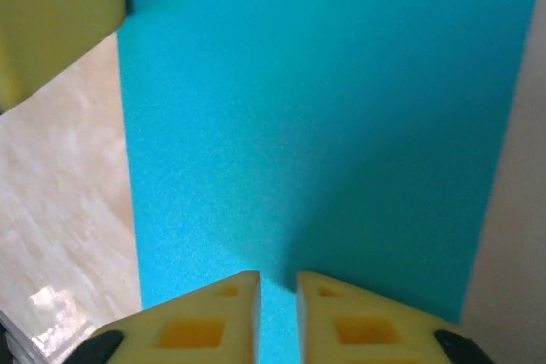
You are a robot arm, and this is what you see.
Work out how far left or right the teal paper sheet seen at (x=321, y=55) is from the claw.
right by 8 mm
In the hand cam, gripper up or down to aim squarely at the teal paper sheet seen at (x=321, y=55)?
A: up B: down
A: up
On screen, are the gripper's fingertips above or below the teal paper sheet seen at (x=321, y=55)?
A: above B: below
B: below
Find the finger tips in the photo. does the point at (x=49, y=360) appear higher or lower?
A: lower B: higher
A: lower
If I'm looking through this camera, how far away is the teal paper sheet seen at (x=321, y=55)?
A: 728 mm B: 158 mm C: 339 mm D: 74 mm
D: 74 mm
